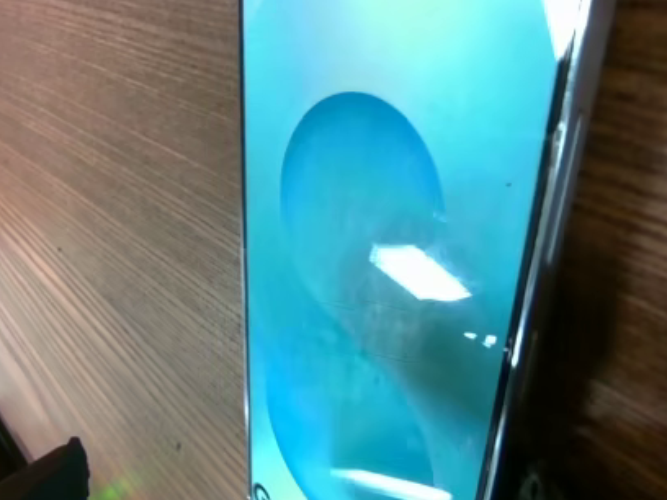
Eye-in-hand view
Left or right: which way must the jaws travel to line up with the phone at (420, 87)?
Right

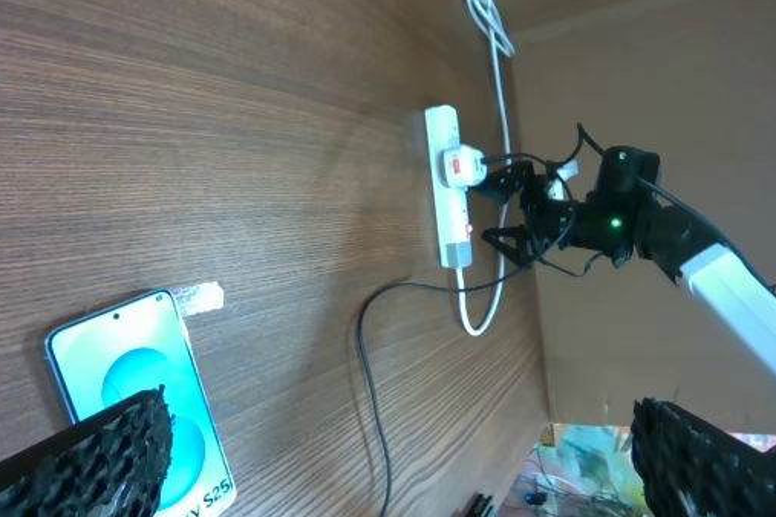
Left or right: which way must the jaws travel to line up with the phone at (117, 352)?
Left

